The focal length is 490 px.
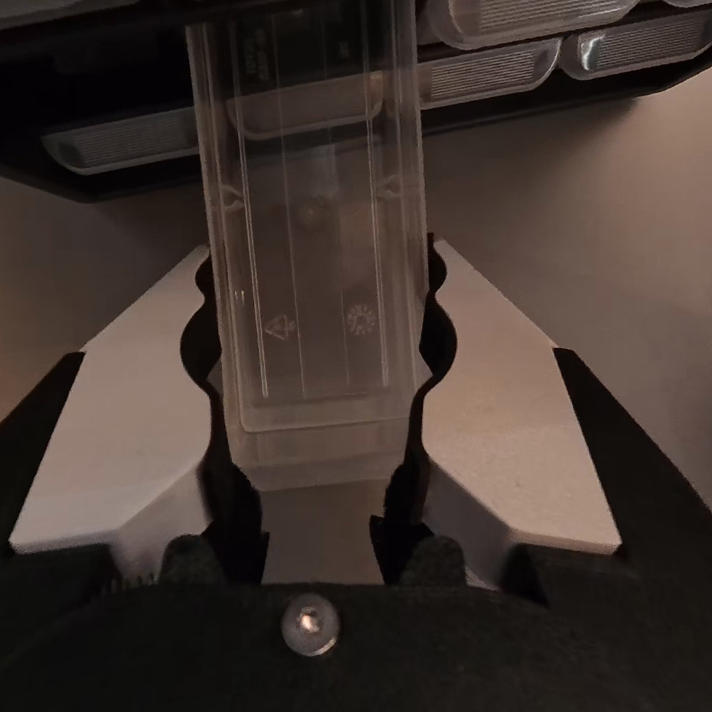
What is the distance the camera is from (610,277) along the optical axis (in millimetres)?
230

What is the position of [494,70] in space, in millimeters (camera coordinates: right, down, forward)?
(47, -99, 156)

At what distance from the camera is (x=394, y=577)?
0.242 meters

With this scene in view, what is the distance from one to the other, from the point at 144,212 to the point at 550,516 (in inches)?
7.80

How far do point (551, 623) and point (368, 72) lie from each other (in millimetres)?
139

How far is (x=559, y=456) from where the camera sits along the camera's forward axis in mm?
77

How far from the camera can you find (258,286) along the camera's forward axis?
0.141 m

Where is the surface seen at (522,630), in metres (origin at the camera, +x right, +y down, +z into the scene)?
(0.017, 0.027, 0.056)

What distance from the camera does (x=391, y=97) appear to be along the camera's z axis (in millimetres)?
135

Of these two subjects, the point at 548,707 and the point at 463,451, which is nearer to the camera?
the point at 548,707

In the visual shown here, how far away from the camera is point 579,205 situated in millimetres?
223

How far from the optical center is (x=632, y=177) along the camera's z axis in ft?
0.733

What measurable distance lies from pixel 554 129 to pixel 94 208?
0.692ft

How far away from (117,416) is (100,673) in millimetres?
38

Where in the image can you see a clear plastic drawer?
(313, 226)

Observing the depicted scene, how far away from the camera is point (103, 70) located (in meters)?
0.133
